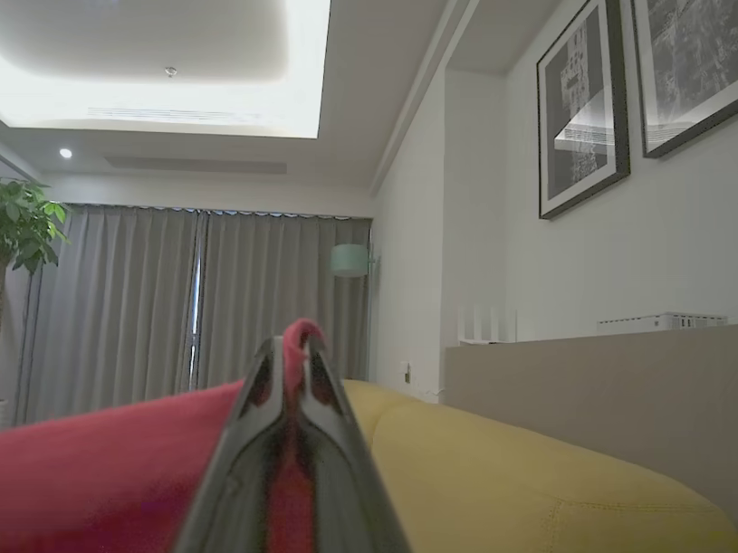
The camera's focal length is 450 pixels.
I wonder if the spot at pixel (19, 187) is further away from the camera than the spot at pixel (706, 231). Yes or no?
Yes.
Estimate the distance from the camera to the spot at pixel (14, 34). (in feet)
About 8 feet.
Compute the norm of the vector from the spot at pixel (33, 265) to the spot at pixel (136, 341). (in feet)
Best guess: 3 feet.
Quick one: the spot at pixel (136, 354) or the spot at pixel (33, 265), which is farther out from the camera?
The spot at pixel (136, 354) is farther.
